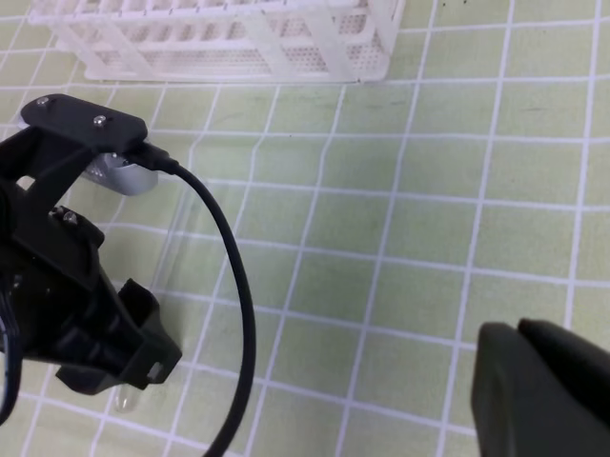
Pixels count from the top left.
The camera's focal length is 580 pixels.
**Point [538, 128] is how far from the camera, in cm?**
Its depth is about 31.4 centimetres.

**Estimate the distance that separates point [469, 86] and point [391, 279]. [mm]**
About 125 millimetres, straight-line.

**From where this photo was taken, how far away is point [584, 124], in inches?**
I'd estimate 12.1 inches.

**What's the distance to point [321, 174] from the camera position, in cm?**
Point [321, 174] sits about 35.2 centimetres away.

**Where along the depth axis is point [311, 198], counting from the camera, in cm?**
Somewhere near 34.8 centimetres.

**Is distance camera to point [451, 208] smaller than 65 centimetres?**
Yes.

